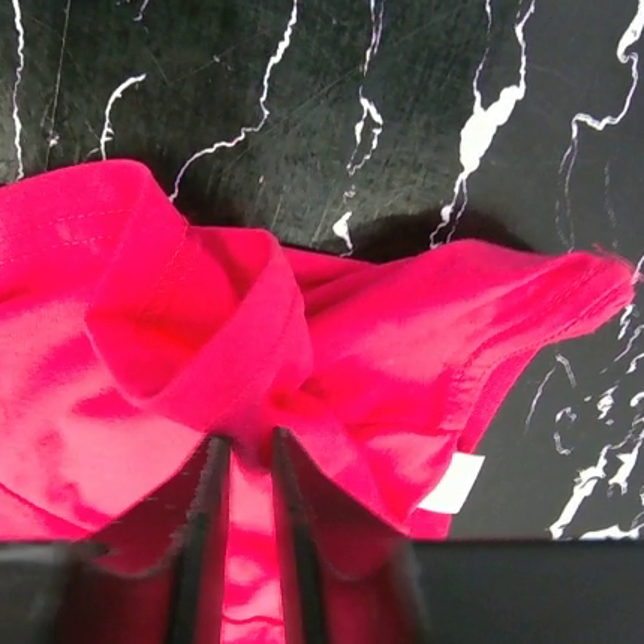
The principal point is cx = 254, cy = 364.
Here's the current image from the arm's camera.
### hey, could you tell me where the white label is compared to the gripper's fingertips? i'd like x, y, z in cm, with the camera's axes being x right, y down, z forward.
(7.5, 3.2, 7.3)

